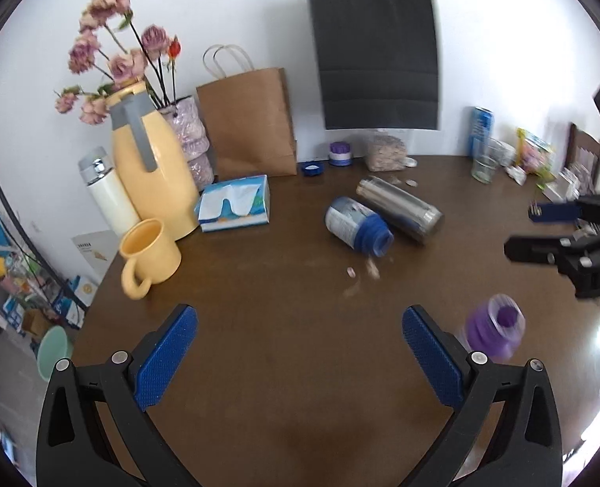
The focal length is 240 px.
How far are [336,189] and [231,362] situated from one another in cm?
39.0

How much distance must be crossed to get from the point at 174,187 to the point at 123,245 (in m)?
0.14

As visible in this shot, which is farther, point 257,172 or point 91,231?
point 91,231

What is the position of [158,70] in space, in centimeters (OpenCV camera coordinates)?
(-28.3, -34.3, 33.0)

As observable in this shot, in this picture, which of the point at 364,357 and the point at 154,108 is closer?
the point at 364,357

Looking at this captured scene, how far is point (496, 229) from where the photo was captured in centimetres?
36.0

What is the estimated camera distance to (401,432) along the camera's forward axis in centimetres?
17.8

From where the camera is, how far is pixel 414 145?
58.7cm

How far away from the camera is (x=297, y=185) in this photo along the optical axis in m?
0.53

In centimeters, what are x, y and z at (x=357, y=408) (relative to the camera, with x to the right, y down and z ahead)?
(6.1, 17.4, 20.8)

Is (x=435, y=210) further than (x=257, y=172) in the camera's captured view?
No

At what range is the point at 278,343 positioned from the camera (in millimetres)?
277

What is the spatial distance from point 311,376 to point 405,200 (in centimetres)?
29.0

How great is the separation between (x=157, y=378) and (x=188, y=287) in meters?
0.32

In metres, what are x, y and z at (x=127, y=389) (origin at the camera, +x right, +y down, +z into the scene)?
(-0.050, 0.043, 0.048)

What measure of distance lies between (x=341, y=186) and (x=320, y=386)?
403mm

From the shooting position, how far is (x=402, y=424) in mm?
184

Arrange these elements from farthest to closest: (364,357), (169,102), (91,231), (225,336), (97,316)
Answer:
1. (91,231)
2. (169,102)
3. (97,316)
4. (225,336)
5. (364,357)

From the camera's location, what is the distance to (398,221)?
0.36 meters

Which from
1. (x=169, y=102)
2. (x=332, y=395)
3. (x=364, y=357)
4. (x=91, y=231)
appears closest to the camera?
(x=332, y=395)

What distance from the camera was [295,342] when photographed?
275 millimetres

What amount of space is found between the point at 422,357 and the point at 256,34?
0.62 metres

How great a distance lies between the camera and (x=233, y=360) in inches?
10.34
